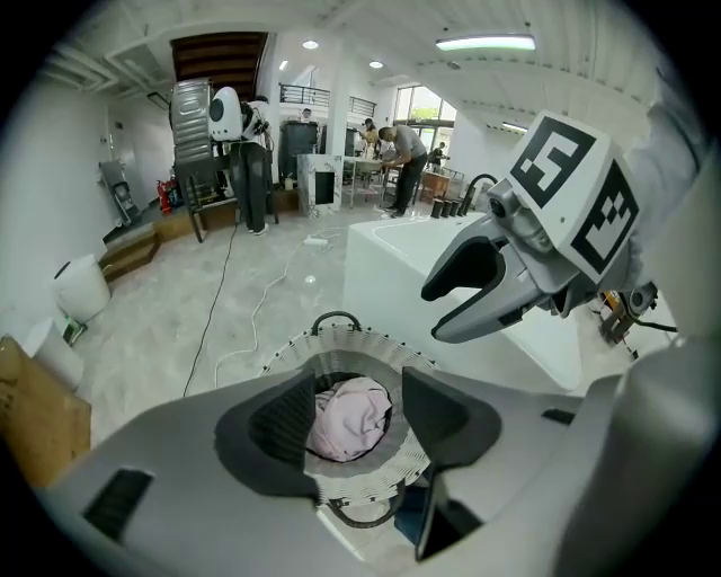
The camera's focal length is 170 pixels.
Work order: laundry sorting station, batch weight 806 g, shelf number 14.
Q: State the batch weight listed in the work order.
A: The batch weight listed is 806 g.
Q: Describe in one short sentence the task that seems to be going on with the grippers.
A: The grippers seem to be handling laundry at a basket.
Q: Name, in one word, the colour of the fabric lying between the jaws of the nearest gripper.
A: Pink
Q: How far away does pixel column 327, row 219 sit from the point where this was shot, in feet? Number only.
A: 7.2
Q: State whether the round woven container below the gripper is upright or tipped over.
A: Upright
